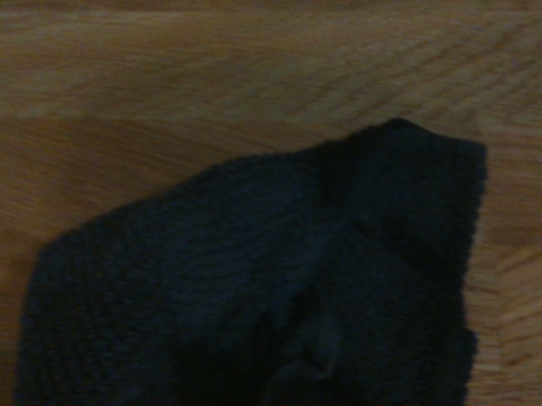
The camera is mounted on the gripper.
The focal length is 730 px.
[request] Taking depth into account, what's the distance between the dark ribbed cloth at (x=224, y=284) and the spot at pixel (x=319, y=106)?
[reply] I'd say 100 millimetres.
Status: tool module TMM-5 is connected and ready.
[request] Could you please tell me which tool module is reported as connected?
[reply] The connected tool module is TMM-5.
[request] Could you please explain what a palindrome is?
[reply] A palindrome is a word or phrase that reads the same forwards and backwards, such as "level".
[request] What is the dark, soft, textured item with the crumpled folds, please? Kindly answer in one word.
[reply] Cloth
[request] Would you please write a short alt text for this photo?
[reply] A dark, textured cloth lies crumpled on a brown wood-grain surface.
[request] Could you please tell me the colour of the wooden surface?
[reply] Warm brown
